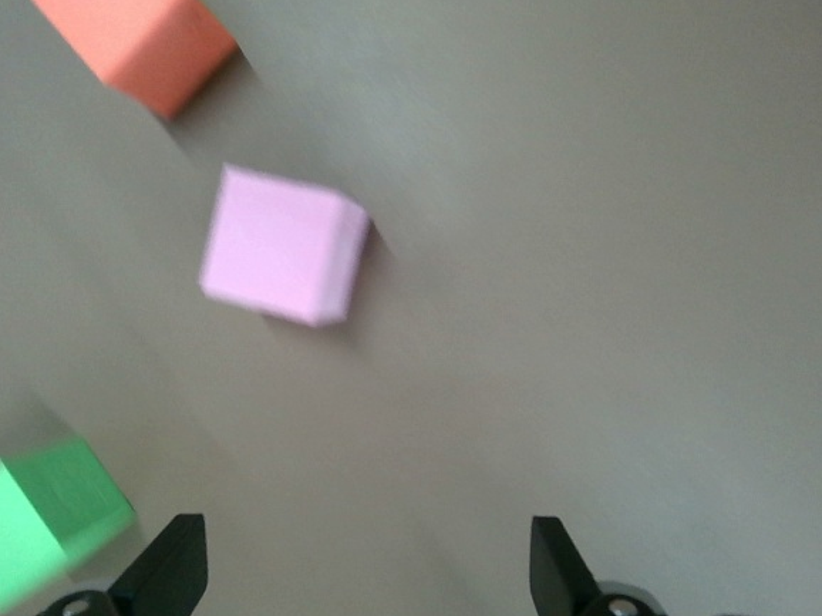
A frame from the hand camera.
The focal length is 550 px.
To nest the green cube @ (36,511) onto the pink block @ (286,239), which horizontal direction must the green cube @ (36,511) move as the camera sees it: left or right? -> Right.
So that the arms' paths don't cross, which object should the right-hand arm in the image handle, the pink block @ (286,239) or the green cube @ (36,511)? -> The pink block.
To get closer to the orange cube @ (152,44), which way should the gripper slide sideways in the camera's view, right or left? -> Left.
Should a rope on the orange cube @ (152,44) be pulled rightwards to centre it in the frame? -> Yes.
